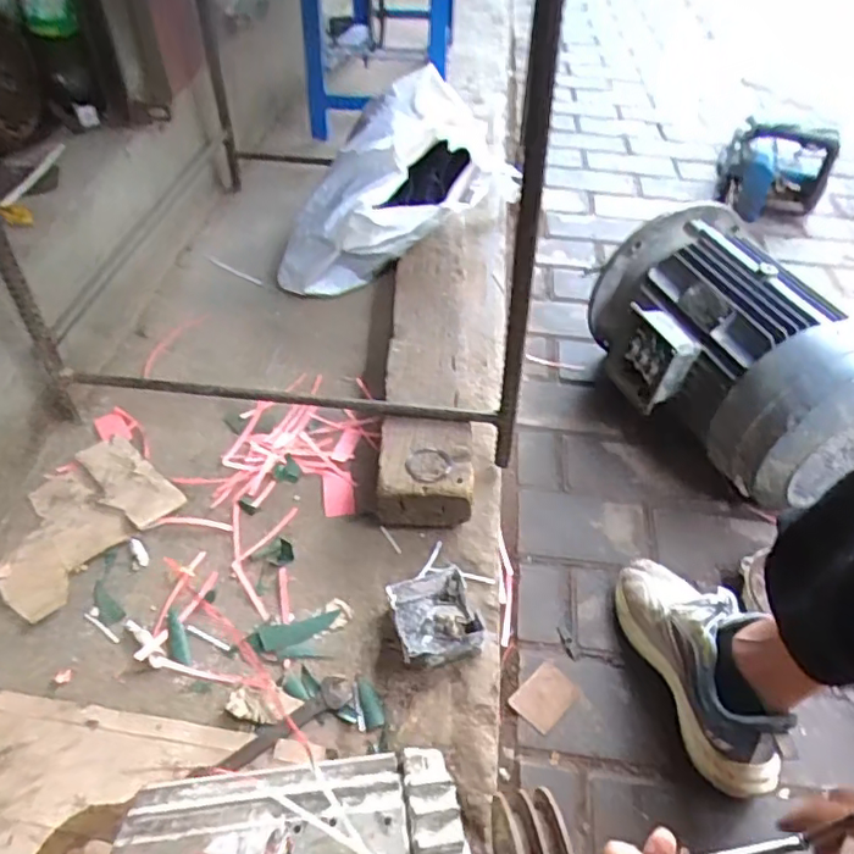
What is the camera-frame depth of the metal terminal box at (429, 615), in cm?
62.9
